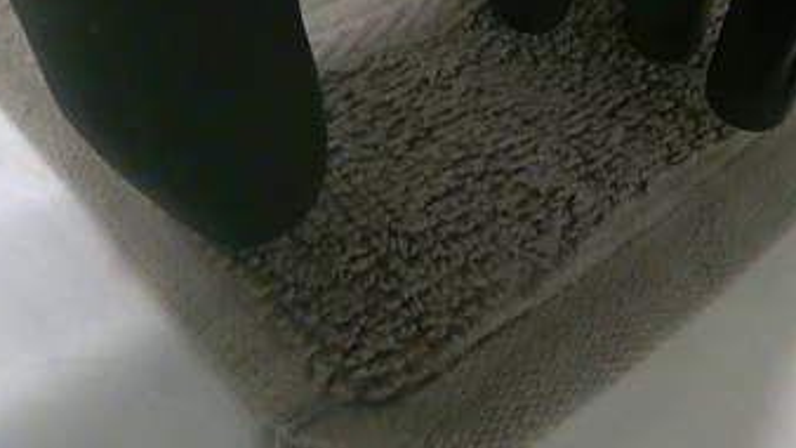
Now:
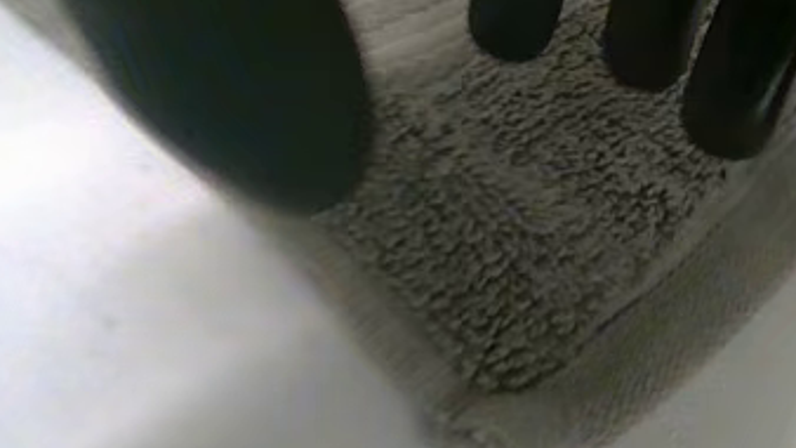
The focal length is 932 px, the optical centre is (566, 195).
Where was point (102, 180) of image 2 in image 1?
out of view
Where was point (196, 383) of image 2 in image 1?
[11, 413]
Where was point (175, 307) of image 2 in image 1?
out of view
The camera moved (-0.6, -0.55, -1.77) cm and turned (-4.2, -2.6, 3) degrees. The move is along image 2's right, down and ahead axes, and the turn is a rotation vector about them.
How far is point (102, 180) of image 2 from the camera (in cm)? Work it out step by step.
Same point in image 1: out of view, so can't triangulate
Estimated depth ~ 13.8 cm
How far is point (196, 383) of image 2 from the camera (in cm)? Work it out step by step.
Same point in image 1: (11, 413)
Lens distortion: small
Corrected for the turn = (11, 413) rotated by (4.2, 2.6, -3) degrees = (84, 364)
Disparity in x = 84 - 196 = -112 px
Pixels from centre = 84 - 566 = -482 px
Depth = (focal length * move right - pixels from centre * move ahead) / disparity = (932 * (-0.6) - (-482) * (-1.77)) / (-112) = (-559.2 - 853.14) / (-112) = -1412.34 / (-112) = 12.6 cm
